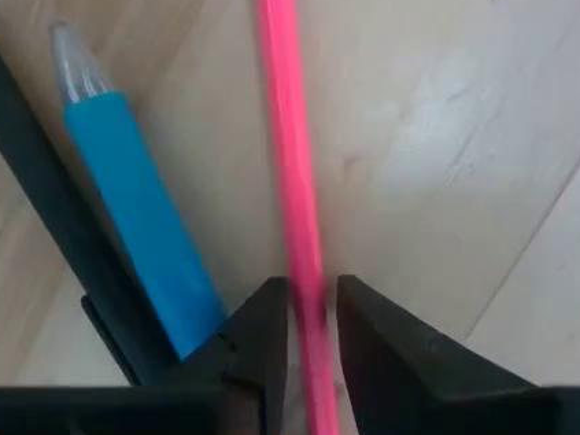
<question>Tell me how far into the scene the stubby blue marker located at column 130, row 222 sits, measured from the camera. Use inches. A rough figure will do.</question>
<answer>Close to 3 in.</answer>
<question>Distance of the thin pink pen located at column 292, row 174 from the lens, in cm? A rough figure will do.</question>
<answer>Roughly 9 cm.</answer>
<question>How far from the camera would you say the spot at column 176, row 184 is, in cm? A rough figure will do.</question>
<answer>9 cm or so.</answer>
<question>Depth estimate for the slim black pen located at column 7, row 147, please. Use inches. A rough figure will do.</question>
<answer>Depth: 3 in.</answer>
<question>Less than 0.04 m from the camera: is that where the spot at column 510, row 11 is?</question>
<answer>No.</answer>
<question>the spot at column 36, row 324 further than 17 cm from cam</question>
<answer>No.</answer>
